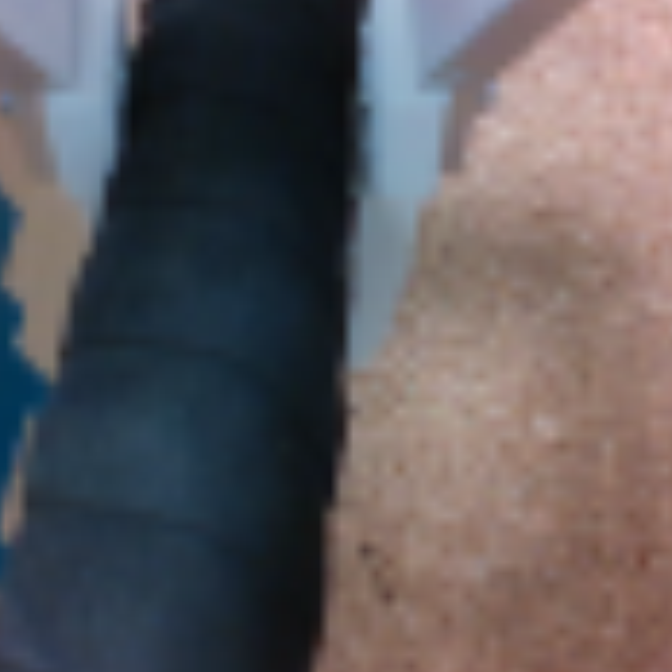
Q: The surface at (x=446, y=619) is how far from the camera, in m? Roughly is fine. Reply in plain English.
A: In camera coordinates, the surface at (x=446, y=619) has a depth of 0.25 m.
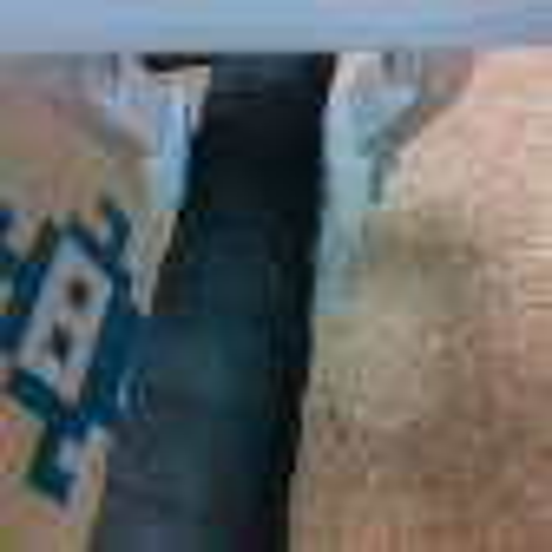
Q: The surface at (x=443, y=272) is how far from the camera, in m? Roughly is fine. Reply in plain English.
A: In camera coordinates, the surface at (x=443, y=272) has a depth of 0.28 m.
